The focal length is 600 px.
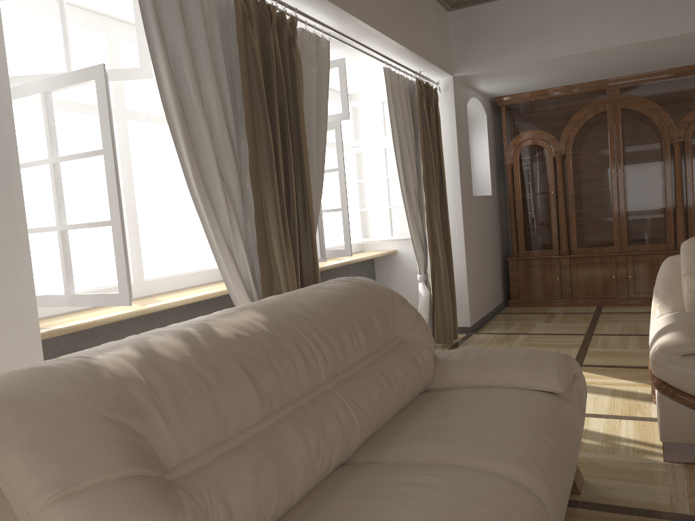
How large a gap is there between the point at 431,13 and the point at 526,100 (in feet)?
6.55

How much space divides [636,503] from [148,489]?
1.90 meters

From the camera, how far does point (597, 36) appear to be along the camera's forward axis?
188 inches

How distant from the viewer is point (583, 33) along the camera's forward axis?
4808mm

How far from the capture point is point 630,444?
2765mm

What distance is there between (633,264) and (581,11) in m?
2.61

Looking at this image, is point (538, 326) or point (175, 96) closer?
point (175, 96)

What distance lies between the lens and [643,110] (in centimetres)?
594

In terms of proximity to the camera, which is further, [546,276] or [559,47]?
[546,276]

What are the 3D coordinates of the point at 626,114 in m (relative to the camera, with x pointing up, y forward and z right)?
(1.46, 6.02, 2.79)

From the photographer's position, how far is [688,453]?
252 centimetres

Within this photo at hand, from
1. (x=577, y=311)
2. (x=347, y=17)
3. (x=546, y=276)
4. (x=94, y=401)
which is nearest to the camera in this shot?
(x=94, y=401)

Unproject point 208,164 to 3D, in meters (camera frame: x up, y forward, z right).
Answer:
(0.40, 2.53, -0.58)

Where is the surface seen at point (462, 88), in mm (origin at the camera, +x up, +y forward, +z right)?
(1592, 5571, 1065)

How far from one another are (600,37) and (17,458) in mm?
4996

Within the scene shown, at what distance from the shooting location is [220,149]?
8.62 feet

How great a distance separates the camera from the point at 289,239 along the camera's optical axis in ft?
9.39

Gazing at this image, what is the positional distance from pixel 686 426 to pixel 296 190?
2.05 m

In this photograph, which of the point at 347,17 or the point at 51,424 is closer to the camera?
the point at 51,424

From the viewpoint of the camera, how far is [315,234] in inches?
122

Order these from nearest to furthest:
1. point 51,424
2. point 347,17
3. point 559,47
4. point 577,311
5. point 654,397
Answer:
1. point 51,424
2. point 654,397
3. point 347,17
4. point 559,47
5. point 577,311

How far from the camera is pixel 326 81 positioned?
138 inches

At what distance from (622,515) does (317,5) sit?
2.79 meters
